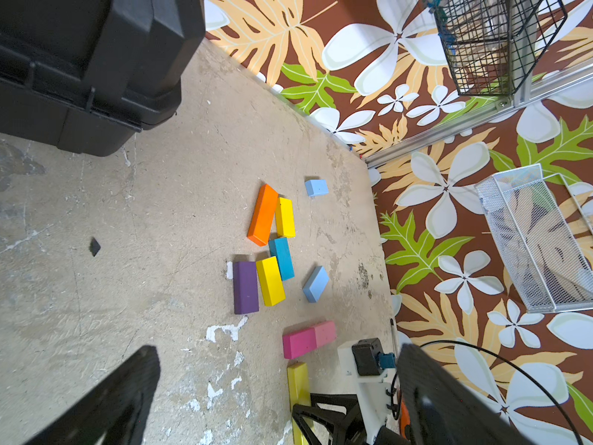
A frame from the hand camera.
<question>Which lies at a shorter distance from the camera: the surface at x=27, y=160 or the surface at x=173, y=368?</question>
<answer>surface at x=27, y=160</answer>
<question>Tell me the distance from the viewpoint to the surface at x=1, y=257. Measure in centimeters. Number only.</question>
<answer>16.6</answer>
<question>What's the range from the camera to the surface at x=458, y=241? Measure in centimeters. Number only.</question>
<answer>70.2</answer>
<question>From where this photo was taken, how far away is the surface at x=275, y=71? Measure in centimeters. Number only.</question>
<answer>49.4</answer>
